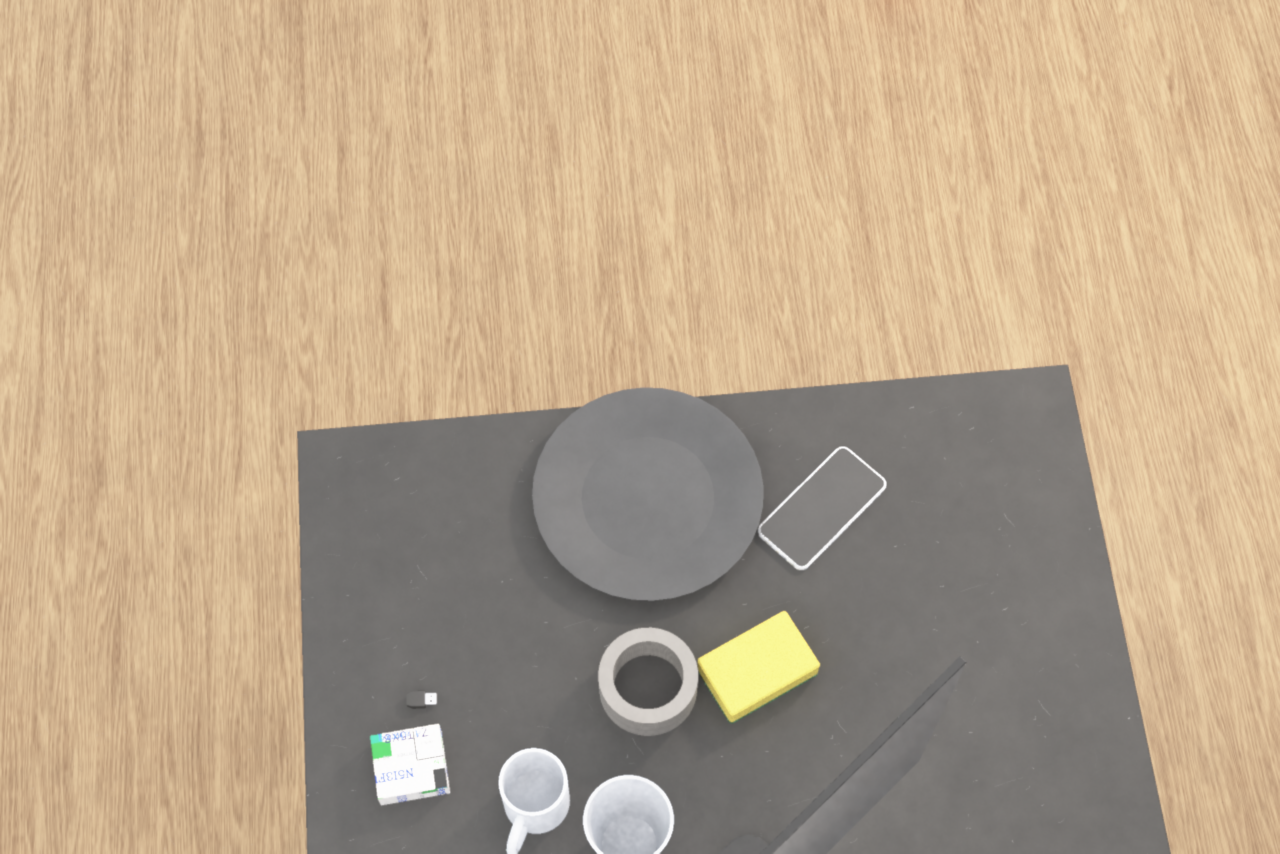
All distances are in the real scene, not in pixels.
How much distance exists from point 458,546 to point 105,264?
1.307m

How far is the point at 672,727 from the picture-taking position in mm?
2101

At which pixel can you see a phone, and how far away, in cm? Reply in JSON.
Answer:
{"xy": [821, 508], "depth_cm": 220.8}

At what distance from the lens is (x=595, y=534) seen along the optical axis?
220.0 centimetres

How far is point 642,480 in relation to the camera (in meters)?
2.228

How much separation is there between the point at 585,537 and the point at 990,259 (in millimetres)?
1290

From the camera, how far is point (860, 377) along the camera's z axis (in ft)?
10.320

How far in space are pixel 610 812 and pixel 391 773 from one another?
0.236m

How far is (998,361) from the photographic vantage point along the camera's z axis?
10.358 ft

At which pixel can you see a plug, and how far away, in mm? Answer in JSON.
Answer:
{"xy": [420, 699], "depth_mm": 2112}

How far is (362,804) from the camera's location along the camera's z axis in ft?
6.806

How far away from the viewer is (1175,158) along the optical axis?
332.0 cm

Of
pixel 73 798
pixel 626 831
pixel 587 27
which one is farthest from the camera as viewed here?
pixel 587 27

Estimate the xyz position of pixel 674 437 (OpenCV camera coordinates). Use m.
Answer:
(0.040, 0.012, 2.249)

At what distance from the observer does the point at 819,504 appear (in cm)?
221.0

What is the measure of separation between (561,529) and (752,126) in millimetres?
1348

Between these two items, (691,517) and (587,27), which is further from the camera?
(587,27)

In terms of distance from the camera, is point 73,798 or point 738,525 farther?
point 73,798

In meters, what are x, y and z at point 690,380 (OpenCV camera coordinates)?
(0.081, -0.075, 3.144)
